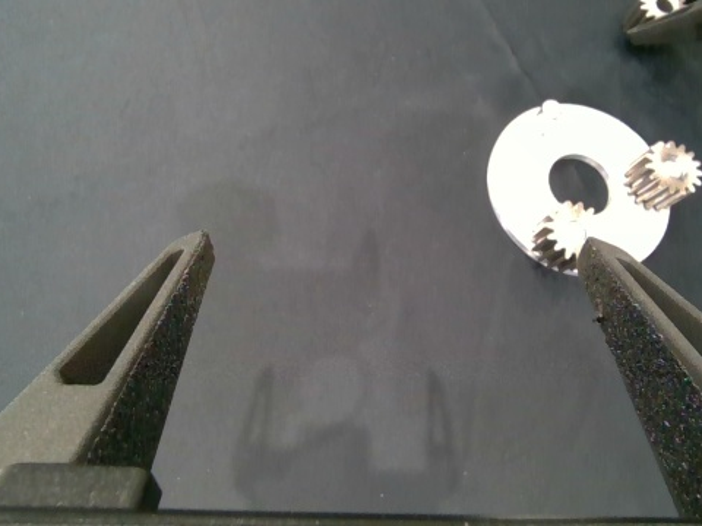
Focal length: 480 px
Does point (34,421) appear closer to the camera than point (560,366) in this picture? yes
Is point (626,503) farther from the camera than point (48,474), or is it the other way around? point (626,503)
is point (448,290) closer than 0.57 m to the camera yes
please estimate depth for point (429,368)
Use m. 0.303 m
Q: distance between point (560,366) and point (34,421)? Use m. 0.308 m
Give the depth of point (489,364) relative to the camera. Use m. 0.307 m
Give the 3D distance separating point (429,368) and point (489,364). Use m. 0.040 m
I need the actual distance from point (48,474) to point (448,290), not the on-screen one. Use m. 0.279 m
